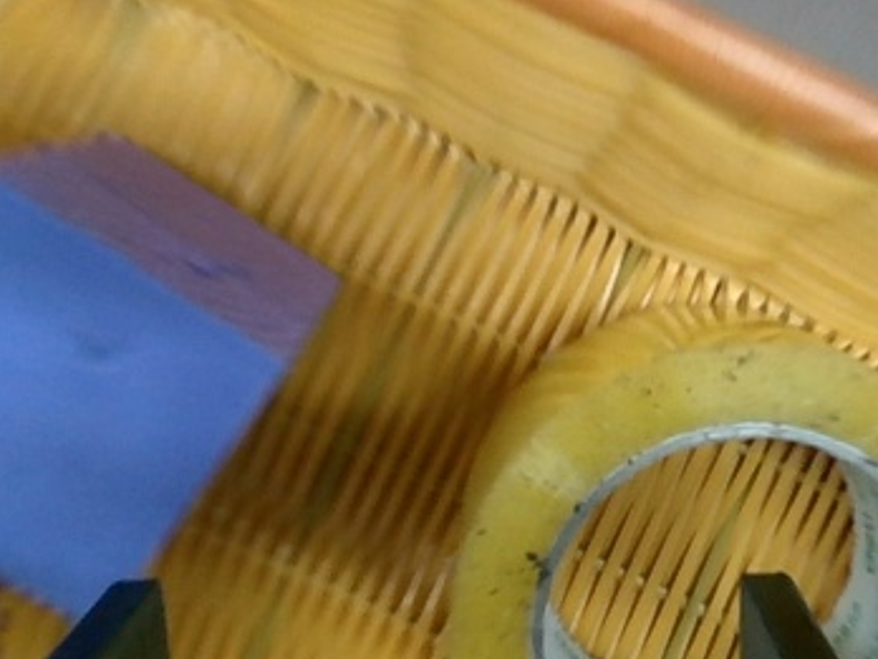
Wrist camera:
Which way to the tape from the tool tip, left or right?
Right.
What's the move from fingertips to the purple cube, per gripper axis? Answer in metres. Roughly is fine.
Left: 0.07 metres, up: 0.04 metres and forward: 0.00 metres.
